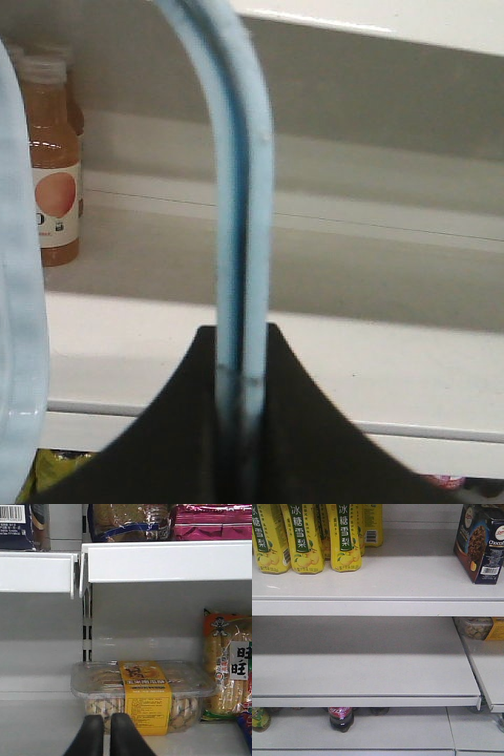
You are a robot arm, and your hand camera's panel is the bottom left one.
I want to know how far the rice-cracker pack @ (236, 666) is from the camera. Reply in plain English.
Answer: The distance between the lens and the rice-cracker pack @ (236, 666) is 60.2 cm.
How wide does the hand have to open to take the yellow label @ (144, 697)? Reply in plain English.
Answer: Width-wise, the yellow label @ (144, 697) comes in at 7.2 cm.
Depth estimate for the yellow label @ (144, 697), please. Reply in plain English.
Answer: In camera coordinates, the yellow label @ (144, 697) has a depth of 51.9 cm.
